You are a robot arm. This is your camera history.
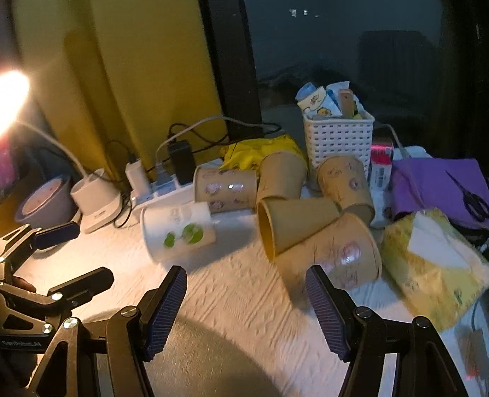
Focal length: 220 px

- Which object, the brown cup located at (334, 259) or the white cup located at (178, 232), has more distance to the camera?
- the white cup
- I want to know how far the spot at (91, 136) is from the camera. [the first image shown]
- 12.4 in
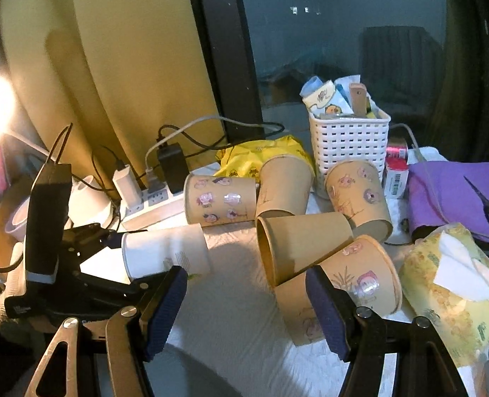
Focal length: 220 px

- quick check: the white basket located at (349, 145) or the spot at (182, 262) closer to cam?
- the spot at (182, 262)
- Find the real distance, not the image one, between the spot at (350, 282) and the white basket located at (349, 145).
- 6.8 in
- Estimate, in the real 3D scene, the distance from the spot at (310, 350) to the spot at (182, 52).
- 14.4 in
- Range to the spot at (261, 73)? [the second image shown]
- 13.1 in
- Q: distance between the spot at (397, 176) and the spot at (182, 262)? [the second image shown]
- 11.0 in
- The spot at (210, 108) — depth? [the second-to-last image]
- 13.5 in
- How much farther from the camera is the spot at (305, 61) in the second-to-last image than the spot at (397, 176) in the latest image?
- 5.2 in
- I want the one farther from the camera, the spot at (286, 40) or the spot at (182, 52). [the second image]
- the spot at (286, 40)
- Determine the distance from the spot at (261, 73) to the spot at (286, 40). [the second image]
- 3.2 in
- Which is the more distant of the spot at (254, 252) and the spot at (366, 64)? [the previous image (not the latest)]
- the spot at (366, 64)
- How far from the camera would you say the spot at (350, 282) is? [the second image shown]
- 4.8 in
